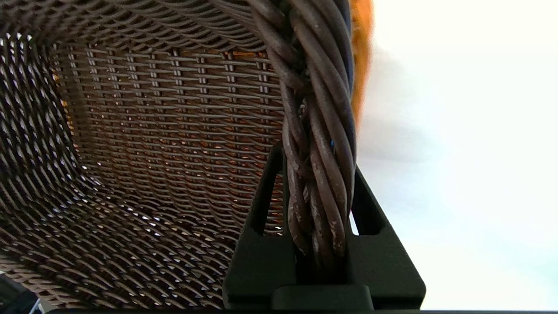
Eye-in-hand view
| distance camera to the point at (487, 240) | 399 millimetres. |
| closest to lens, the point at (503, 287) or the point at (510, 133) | The point at (510, 133). |
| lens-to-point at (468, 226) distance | 401 millimetres. |
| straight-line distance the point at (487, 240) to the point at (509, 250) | 29 millimetres. |
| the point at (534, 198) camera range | 359 millimetres. |
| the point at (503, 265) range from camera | 402 millimetres. |
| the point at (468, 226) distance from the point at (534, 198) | 84 millimetres. |
